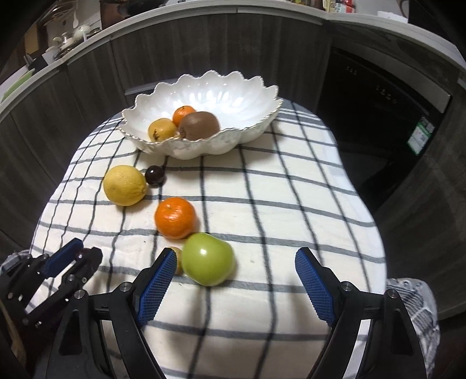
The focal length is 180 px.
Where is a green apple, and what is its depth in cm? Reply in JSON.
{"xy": [208, 260], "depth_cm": 13.8}
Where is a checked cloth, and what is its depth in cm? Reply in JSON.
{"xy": [262, 210], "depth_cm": 21.5}
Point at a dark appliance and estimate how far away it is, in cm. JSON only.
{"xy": [379, 117], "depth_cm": 34.3}
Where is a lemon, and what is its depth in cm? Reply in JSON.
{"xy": [125, 185], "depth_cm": 18.6}
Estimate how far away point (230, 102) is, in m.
0.351
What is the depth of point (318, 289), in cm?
7.6
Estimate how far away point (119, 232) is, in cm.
19.4
